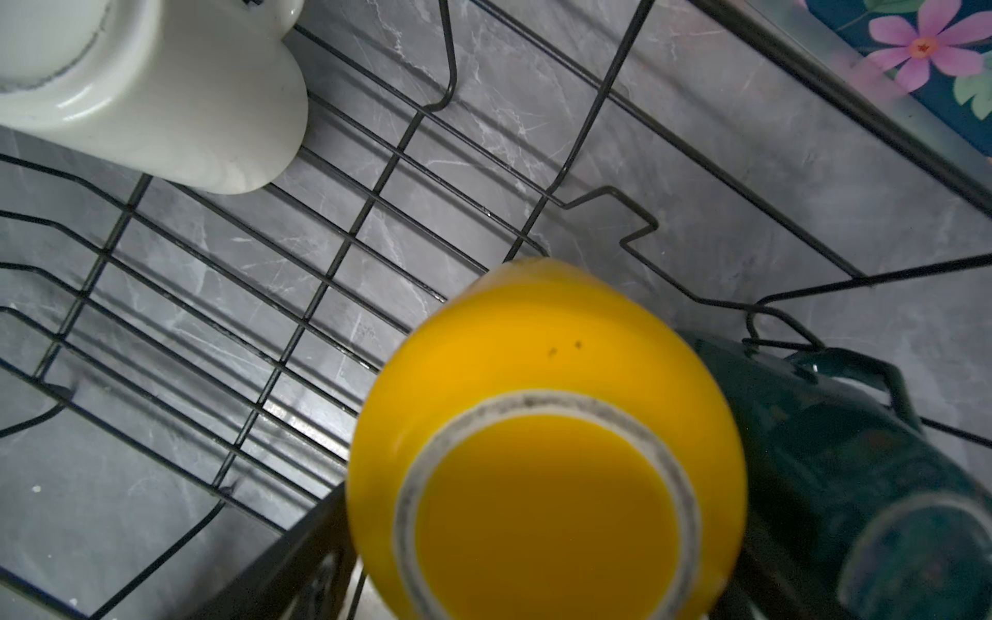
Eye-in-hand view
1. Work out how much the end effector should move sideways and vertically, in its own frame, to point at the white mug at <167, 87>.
The in-plane displacement from the gripper axis to the white mug at <167, 87> amounts to 12 cm to the left and 10 cm up.
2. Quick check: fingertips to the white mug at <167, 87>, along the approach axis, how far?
Approx. 7 cm.
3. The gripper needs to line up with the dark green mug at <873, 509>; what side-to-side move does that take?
For the dark green mug at <873, 509>: 8 cm to the right.
